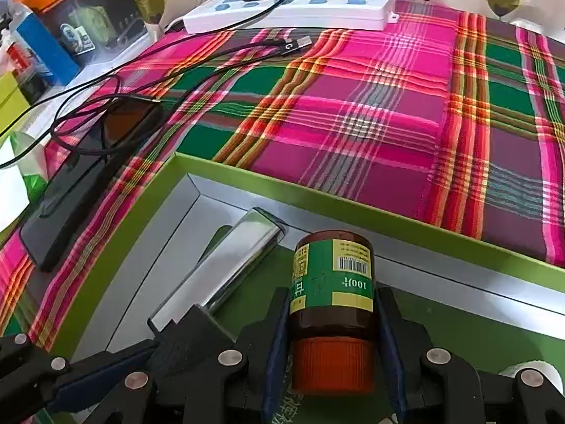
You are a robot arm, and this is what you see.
I'd like to know the width of the brown pill bottle.
Answer:
2.7 cm
Which is the more faraway one, the black phone or the brown pill bottle?
Answer:
the black phone
